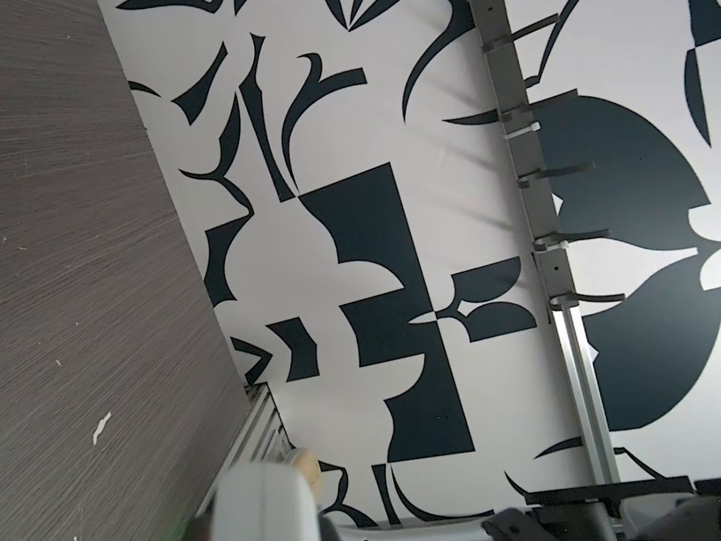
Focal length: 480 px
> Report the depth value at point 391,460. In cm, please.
Approx. 79.0 cm.
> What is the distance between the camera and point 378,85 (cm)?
Approx. 63.6 cm.
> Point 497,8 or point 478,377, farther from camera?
Point 478,377.
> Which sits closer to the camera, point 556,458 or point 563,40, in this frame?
Point 563,40.
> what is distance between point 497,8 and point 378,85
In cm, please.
Approx. 14.7 cm.
